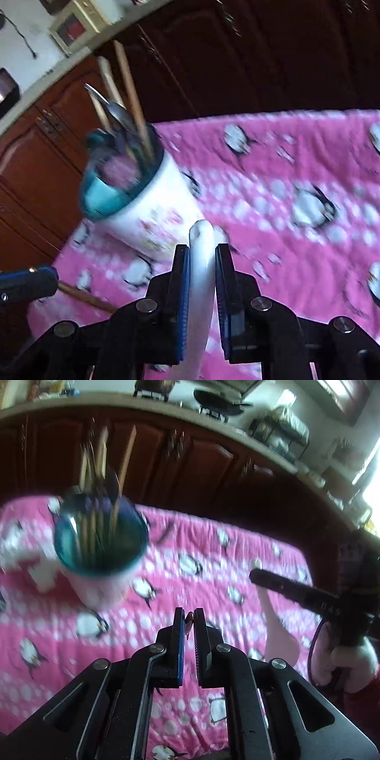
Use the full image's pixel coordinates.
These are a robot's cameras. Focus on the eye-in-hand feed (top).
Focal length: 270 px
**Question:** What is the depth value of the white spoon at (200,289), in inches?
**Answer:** approx. 4.4 inches

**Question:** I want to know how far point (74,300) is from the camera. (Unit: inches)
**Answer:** approx. 14.2 inches

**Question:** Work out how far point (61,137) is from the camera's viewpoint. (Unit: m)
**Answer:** approx. 1.151 meters

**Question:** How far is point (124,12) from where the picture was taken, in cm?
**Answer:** approx. 129.3 centimeters

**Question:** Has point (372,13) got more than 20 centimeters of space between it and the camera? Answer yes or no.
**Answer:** yes

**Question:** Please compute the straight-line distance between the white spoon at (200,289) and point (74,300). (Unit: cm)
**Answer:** approx. 33.2 centimeters

